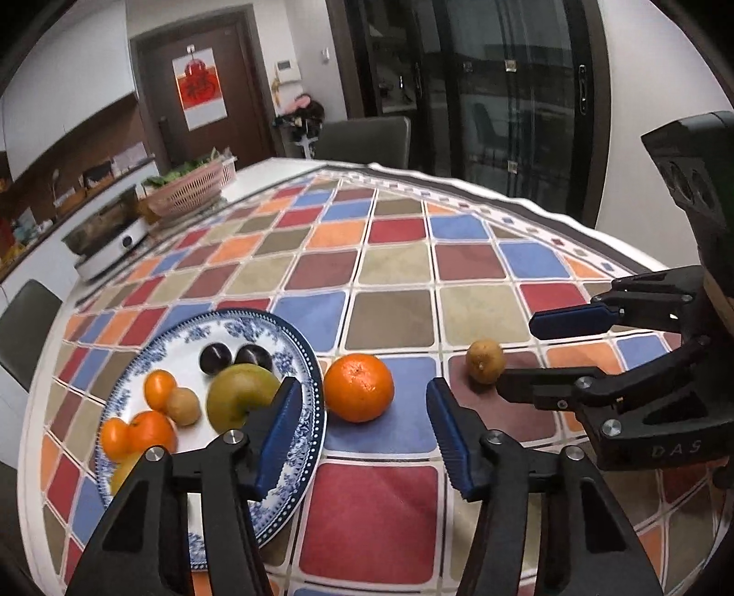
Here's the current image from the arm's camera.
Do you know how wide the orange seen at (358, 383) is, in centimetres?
Approx. 3.8 centimetres
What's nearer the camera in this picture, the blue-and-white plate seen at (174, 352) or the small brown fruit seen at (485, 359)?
The small brown fruit
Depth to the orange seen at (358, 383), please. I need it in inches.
Approx. 5.7 inches
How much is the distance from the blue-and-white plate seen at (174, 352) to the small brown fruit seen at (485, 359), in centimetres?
Approx. 25.5 centimetres
